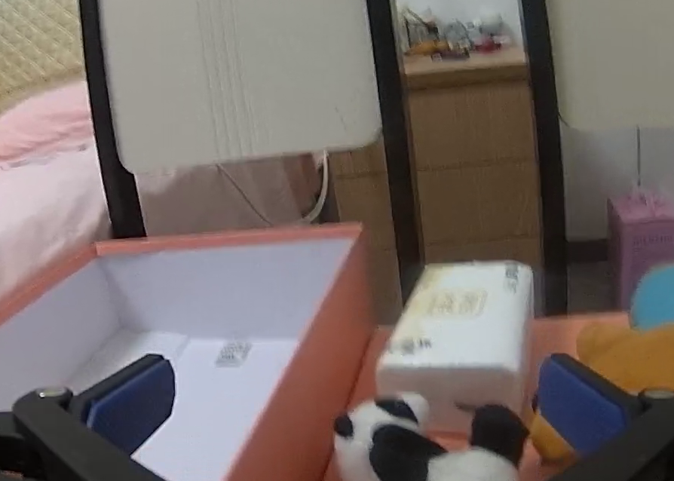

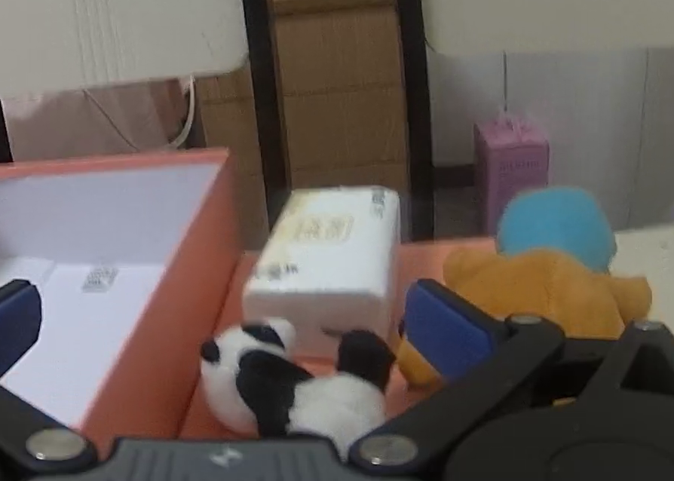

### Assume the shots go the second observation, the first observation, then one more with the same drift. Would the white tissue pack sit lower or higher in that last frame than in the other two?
Lower.

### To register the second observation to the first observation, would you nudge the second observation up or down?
Down.

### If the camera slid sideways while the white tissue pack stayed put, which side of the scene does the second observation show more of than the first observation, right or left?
Right.

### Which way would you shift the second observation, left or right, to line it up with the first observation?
Right.

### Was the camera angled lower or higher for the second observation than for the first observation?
Lower.

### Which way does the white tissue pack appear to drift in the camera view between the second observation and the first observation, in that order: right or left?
Right.

